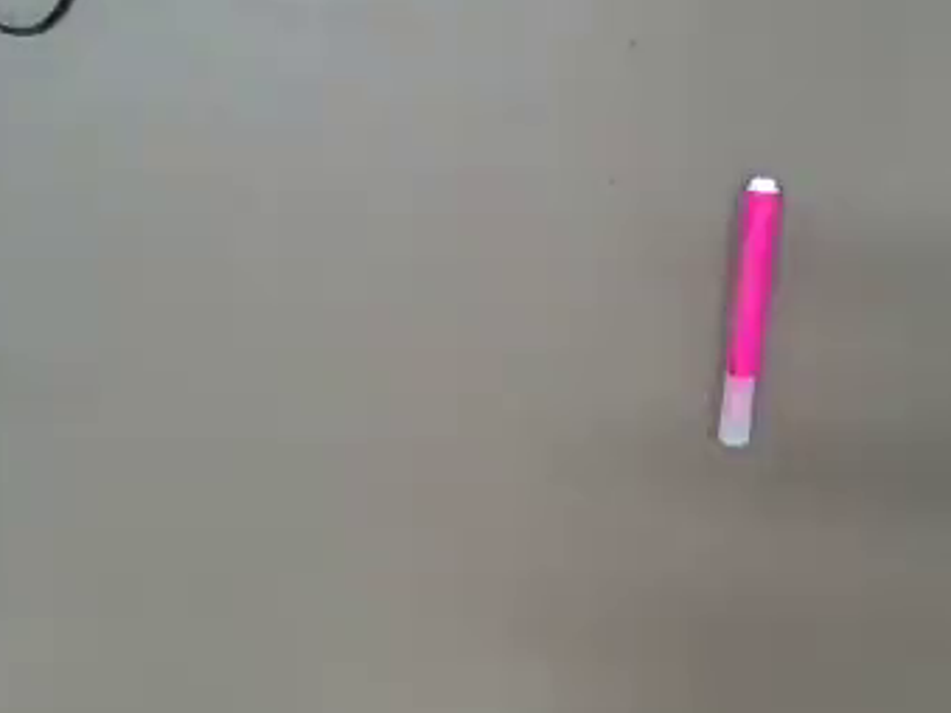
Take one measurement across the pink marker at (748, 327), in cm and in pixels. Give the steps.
Actual size ≈ 13.3 cm
Opposite edges: (736, 446), (764, 178)
Apparent size = √((764 − 736)² + (446 − 178)²) = 269 px
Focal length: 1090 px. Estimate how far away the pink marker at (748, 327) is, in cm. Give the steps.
Distance = focal length × actual size ÷ apparent size = 1090 × 13.3 ÷ 269 = 53.9 cm
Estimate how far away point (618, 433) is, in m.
0.562
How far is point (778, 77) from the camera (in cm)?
51.3
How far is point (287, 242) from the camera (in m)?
0.541
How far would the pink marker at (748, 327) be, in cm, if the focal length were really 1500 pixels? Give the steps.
Distance = focal length × actual size ÷ apparent size = 1500 × 13.3 ÷ 269 = 74.2 cm
